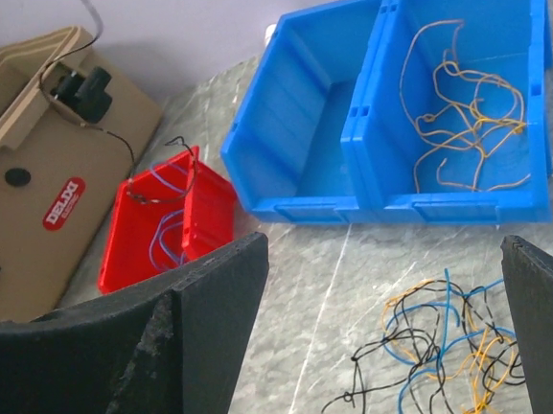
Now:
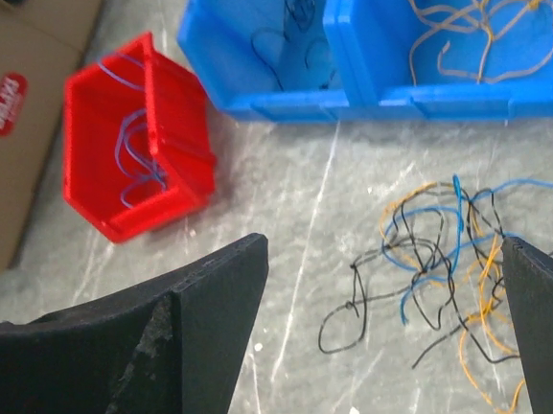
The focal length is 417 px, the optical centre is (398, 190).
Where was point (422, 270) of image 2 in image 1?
[419, 363]
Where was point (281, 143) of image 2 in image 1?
[297, 242]
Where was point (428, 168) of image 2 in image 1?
[428, 267]
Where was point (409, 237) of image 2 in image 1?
[408, 330]
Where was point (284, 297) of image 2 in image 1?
[286, 390]
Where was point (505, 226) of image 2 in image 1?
[497, 321]
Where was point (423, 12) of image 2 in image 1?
[425, 134]
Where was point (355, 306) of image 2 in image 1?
[352, 397]
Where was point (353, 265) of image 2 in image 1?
[354, 358]
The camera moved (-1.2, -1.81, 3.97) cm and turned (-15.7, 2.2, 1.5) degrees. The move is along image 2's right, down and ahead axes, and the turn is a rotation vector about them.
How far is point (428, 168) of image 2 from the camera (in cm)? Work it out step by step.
Same point in image 1: (428, 267)
Lens distortion: small
With the camera's turn undone = (428, 267) rotated by (15.7, -2.2, -1.5) degrees = (412, 151)
Parallax in y = 151 - 168 = -17 px
Pixels from centre = 151 - 190 = -39 px
Depth = (focal length * move down - pixels from centre * move ahead) / parallax = (417 * (-1.81) - (-39) * 3.97) / (-17) = (-754.77 - (-154.83)) / (-17) = -599.94 / (-17) = 35.3 cm
